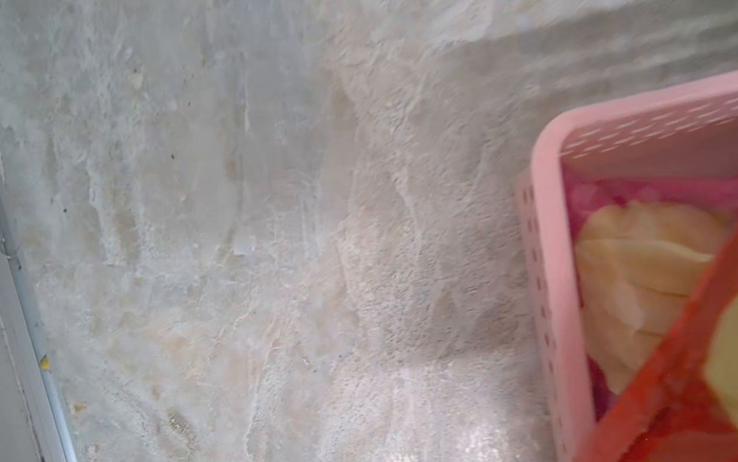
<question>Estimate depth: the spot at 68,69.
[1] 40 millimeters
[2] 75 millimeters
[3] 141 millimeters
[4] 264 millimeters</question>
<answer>4</answer>
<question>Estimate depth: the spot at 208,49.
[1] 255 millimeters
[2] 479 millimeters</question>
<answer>1</answer>
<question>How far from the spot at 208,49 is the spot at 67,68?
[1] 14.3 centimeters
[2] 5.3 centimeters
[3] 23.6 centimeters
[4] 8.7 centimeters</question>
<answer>4</answer>
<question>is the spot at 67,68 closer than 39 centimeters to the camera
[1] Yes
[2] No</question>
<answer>1</answer>
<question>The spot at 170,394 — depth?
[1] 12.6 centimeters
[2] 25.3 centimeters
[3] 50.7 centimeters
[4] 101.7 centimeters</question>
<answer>2</answer>
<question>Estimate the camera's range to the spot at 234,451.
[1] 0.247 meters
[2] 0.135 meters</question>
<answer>1</answer>
